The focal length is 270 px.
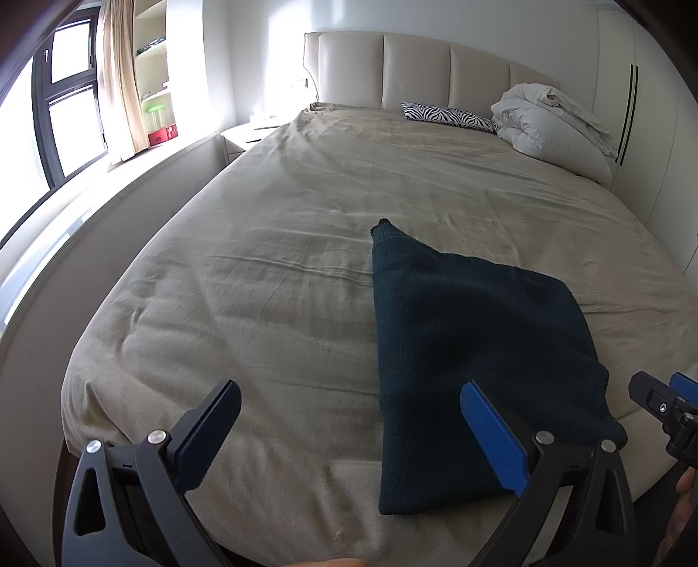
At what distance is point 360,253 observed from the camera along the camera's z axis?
1.072 feet

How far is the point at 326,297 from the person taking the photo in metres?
0.274

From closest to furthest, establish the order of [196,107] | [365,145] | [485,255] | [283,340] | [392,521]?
[392,521]
[283,340]
[485,255]
[365,145]
[196,107]

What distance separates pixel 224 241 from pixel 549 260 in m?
0.520

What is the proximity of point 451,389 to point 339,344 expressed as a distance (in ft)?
0.346

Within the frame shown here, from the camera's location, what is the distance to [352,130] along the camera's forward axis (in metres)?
0.937

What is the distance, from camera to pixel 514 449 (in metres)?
0.061

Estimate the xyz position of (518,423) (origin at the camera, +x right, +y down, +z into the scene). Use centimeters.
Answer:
(5.8, 4.3, 7.1)

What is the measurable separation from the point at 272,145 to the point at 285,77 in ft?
4.855

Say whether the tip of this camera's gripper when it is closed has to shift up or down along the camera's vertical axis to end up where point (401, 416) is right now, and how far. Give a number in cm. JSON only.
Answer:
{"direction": "down", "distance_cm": 4.3}

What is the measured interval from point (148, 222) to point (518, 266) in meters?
1.440

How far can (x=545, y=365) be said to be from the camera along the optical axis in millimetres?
189

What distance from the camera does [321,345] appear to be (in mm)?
235

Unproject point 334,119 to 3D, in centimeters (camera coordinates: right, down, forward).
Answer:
(-7.7, -91.0, 113.9)

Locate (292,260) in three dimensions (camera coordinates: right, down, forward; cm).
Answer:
(-6.9, -4.6, 31.5)

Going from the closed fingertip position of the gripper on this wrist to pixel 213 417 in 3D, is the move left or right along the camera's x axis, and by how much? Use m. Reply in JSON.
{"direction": "left", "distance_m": 0.052}

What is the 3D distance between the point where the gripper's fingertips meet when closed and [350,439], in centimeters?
8.4

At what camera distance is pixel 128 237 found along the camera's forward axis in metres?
0.882

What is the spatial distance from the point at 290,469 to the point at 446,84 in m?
2.095

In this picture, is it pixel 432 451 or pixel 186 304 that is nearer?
pixel 432 451

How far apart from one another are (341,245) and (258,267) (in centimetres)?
10.9

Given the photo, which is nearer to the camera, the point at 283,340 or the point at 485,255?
the point at 283,340

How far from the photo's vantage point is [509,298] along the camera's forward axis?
239 millimetres

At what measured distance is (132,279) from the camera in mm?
292

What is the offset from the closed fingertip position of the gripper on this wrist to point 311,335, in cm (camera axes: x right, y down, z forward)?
(-3.5, -0.1, 11.2)

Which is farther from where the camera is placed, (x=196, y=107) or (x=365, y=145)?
(x=196, y=107)

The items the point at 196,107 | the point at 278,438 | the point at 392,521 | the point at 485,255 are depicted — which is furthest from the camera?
the point at 196,107
